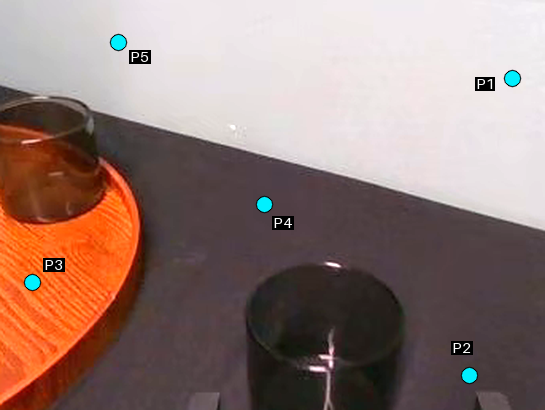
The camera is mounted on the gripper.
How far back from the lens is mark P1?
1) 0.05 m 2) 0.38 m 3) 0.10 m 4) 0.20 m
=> 2
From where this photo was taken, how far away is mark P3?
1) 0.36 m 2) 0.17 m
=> 1
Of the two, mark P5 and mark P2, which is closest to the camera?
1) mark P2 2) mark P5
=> 1
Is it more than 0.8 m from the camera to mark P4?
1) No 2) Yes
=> 1
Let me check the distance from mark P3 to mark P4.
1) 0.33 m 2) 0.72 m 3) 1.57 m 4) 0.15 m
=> 4
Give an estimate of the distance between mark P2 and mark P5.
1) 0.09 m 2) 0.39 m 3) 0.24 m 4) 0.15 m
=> 2
